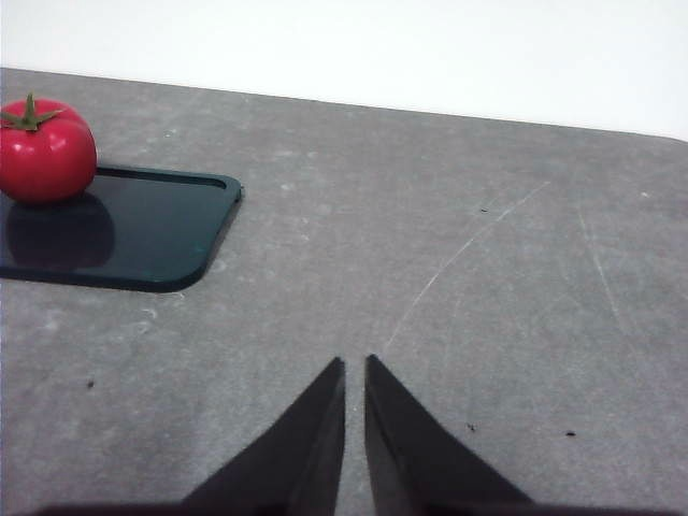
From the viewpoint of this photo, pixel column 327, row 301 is 33 centimeters away.
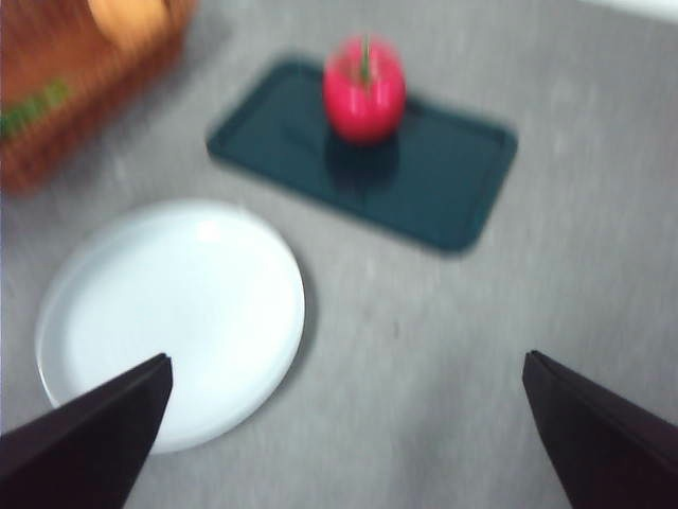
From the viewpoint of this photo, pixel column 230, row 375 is 33 centimeters away.
